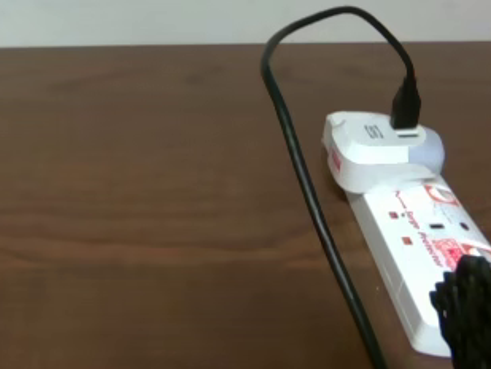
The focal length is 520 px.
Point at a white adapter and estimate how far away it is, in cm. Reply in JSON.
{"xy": [420, 229], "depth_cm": 30.5}
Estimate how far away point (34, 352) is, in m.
0.27
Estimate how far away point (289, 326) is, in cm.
28.0
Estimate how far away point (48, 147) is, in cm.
44.0
